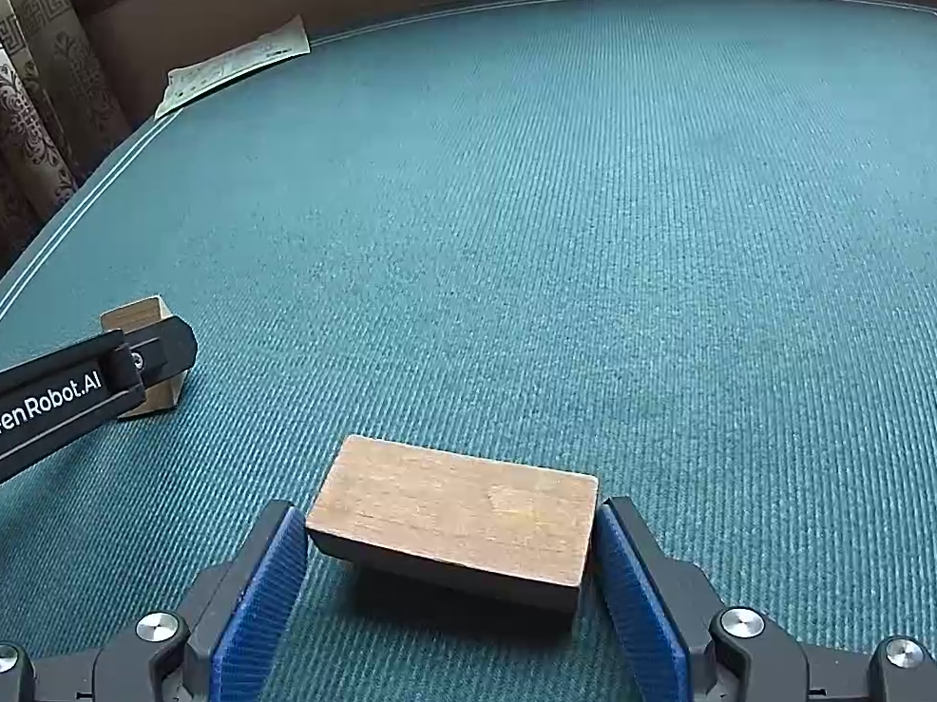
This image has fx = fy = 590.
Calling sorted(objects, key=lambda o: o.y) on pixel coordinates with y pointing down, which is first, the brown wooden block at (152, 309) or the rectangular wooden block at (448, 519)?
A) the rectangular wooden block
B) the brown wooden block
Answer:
B) the brown wooden block
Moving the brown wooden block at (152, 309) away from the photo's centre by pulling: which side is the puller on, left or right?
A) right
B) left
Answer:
B) left
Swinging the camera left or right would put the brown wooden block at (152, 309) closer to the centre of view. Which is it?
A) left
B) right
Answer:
A) left
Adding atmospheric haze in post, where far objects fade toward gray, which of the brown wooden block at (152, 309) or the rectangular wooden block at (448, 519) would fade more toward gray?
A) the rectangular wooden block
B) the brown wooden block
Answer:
B) the brown wooden block
